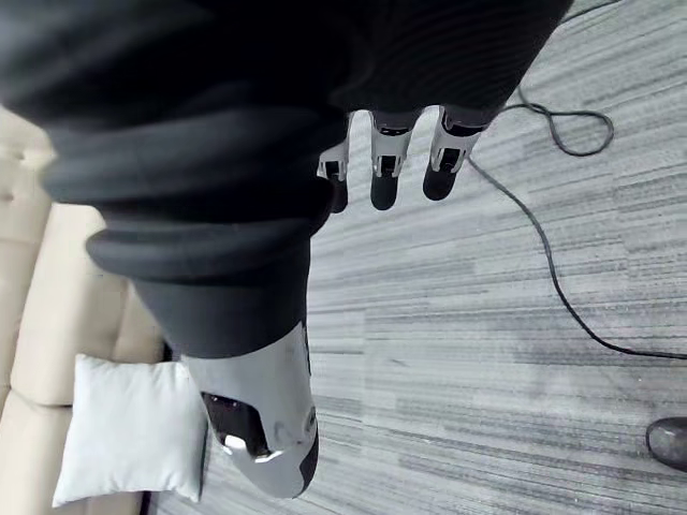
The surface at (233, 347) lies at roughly 0.062 meters from the camera.
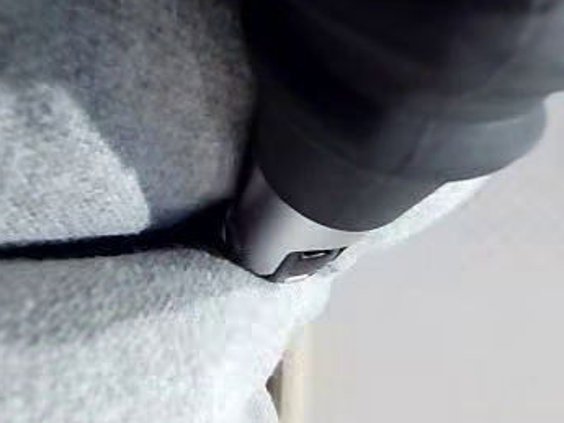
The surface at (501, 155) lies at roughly 0.072 meters from the camera.
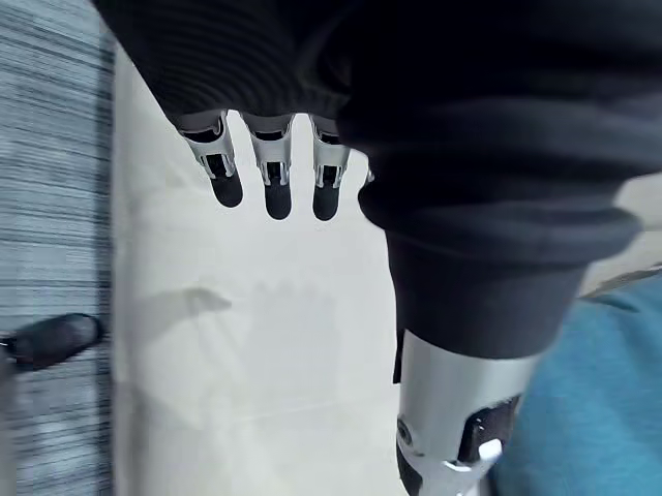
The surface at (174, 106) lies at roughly 0.096 meters from the camera.
